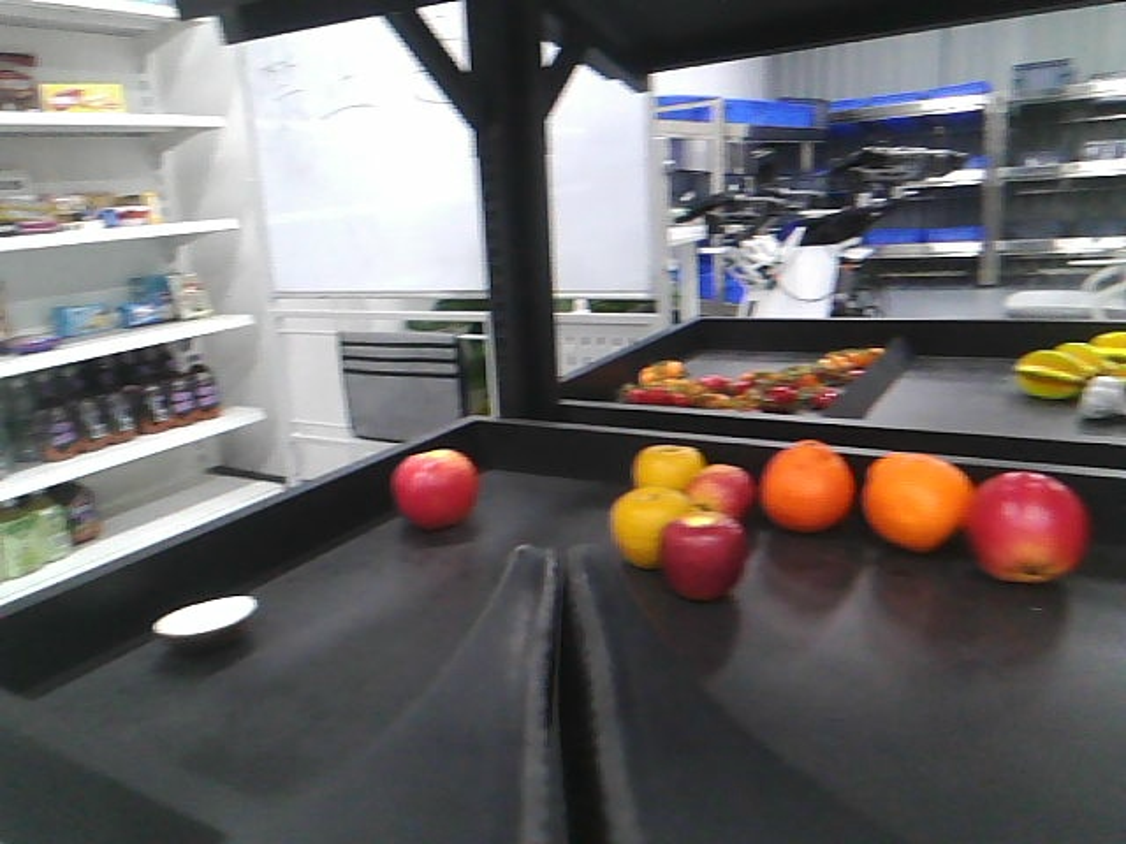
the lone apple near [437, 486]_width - 9.7 centimetres
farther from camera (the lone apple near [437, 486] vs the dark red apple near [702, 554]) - the lone apple
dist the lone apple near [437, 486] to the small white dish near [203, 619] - 29.0 centimetres
